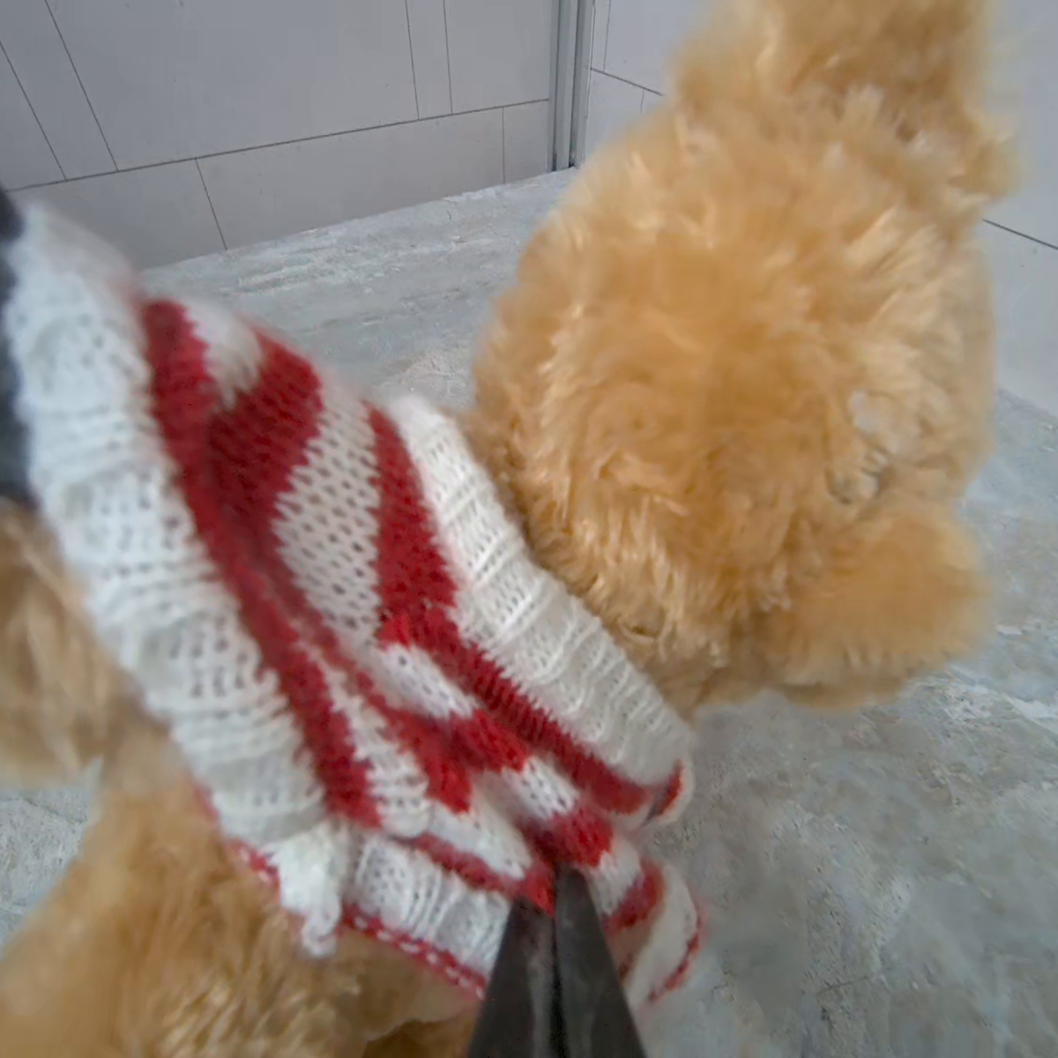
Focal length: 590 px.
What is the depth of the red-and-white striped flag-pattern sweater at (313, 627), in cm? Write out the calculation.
True span ≈ 4.7 cm
Opposite edges: (173, 735), (494, 489)
Apparent span = √((494 - 173)² + (735 - 489)²) = 404 px
Depth = focal length × true span / apparent span = 590 × 4.7 / 404 = 6.9 cm
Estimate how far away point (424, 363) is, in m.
0.401
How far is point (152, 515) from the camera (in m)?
0.054
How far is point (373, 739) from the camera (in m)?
0.070
